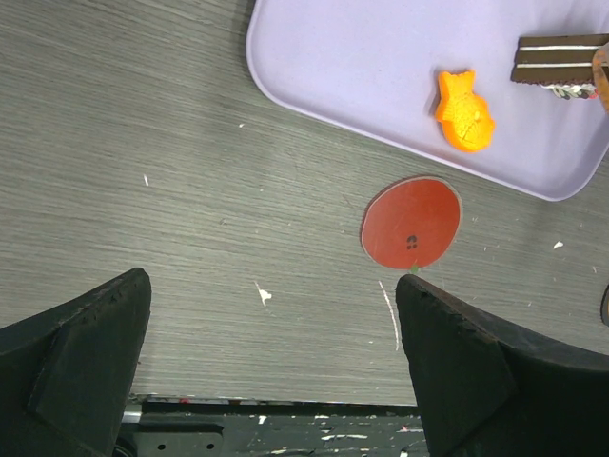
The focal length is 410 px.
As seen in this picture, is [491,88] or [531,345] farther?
[491,88]

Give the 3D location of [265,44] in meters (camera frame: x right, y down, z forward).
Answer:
(-0.024, -0.111, 0.246)

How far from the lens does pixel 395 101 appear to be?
286mm

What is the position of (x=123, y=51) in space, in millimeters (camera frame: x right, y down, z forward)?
(-102, -99, 224)

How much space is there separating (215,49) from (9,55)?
110mm

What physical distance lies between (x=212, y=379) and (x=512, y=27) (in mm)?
342

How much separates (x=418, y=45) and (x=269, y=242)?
0.166m

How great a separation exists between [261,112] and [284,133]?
0.81 inches

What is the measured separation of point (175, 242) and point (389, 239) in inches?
6.45

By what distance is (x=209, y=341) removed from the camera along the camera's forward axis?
12.23 inches

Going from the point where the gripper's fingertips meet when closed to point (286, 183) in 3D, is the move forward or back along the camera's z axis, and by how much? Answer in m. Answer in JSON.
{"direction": "forward", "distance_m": 0.136}

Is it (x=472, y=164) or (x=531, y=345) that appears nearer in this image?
(x=531, y=345)

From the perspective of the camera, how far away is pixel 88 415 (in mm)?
97

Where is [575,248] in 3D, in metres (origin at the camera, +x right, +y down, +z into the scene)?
(0.255, 0.018, 0.402)

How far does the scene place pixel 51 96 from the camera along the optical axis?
0.722 feet

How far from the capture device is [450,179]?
1.075ft

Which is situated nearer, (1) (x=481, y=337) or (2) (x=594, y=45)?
(1) (x=481, y=337)

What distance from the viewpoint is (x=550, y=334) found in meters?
0.438

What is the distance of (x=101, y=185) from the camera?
24.5 cm

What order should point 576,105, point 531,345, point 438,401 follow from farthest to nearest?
point 576,105 → point 438,401 → point 531,345

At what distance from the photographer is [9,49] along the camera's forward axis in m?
0.207

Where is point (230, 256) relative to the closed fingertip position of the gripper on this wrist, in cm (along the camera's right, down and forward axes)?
(-4.1, 0.1, 14.2)

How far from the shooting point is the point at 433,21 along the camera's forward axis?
0.900 ft

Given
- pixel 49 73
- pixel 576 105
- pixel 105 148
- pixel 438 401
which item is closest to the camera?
pixel 438 401

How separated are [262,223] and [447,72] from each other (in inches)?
6.33

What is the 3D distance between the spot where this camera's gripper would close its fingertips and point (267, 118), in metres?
0.147

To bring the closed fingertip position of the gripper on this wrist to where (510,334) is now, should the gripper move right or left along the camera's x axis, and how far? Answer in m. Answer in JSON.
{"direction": "right", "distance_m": 0.057}
